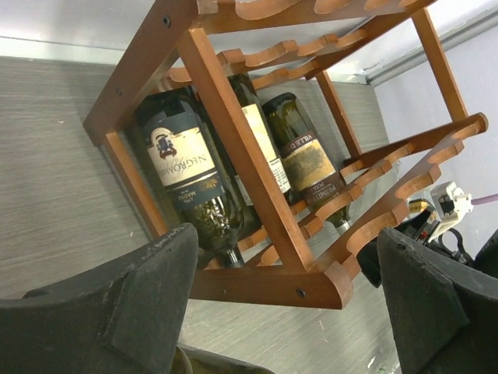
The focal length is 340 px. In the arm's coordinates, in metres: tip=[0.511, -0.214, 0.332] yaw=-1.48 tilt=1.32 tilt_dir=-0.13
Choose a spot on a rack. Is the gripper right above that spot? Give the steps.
Rack: pixel (309, 282)
Spot straight below the gripper: (106, 281)
Offset right in the image ≈ 0.073 m
Offset up in the image ≈ -0.013 m
Image right, in the arm's axes = (cos(yaw), sin(yaw)) = (cos(-1.48), sin(-1.48)) = (0.091, -0.996)
Image up, in the arm's axes = (-sin(yaw), cos(yaw)) = (0.996, 0.091)
Move = offset right * image right + offset up * image up = 0.073 * (0.091, -0.996) + (-0.013) * (0.996, 0.091) = (-0.006, -0.074) m
Target = tip + move = (0.511, -0.214) + (-0.006, -0.074) = (0.505, -0.288) m
Length of the move = sqrt((-0.006)^2 + (-0.074)^2) = 0.074 m
Lined up (within 0.02 m)? 0.074 >= 0.02, so no
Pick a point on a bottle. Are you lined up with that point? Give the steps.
Bottle: pixel (176, 134)
Spot straight below the gripper: (106, 281)
Offset right in the image ≈ 0.020 m
Offset up in the image ≈ 0.150 m
Image right, in the arm's axes = (cos(yaw), sin(yaw)) = (cos(-1.48), sin(-1.48)) = (0.091, -0.996)
Image up, in the arm's axes = (-sin(yaw), cos(yaw)) = (0.996, 0.091)
Move = offset right * image right + offset up * image up = 0.020 * (0.091, -0.996) + 0.150 * (0.996, 0.091) = (0.151, -0.006) m
Target = tip + move = (0.511, -0.214) + (0.151, -0.006) = (0.662, -0.220) m
Length of the move = sqrt(0.151^2 + (-0.006)^2) = 0.151 m
Lined up (within 0.02 m)? 0.151 >= 0.02, so no
